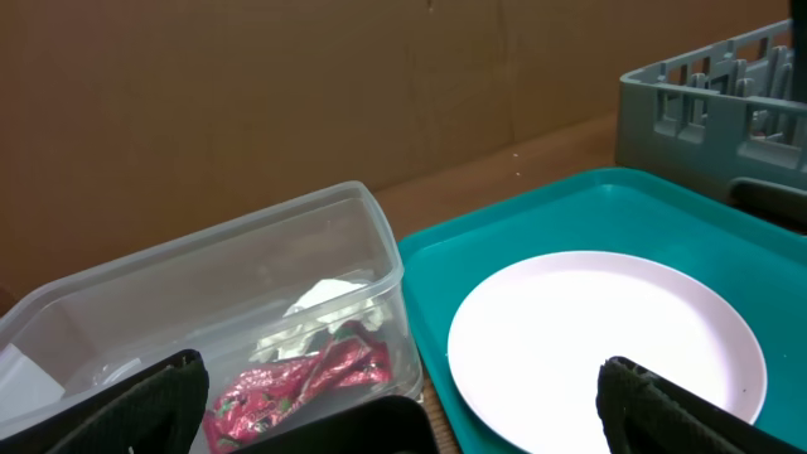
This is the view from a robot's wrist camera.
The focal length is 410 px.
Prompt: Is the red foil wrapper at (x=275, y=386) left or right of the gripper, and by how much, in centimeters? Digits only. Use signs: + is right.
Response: -9.3

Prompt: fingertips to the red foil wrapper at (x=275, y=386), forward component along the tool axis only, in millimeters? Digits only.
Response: 143

